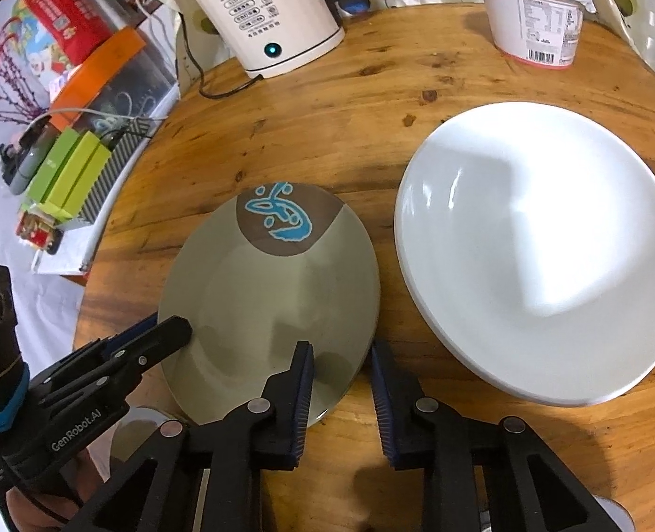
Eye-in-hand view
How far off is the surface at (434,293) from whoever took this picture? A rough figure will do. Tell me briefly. Close to 8 cm.
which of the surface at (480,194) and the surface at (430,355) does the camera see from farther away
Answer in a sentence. That would be the surface at (430,355).
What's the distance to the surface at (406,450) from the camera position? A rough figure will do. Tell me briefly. About 6 cm from the camera.
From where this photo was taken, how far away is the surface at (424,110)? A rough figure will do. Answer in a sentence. The depth is 18 cm.
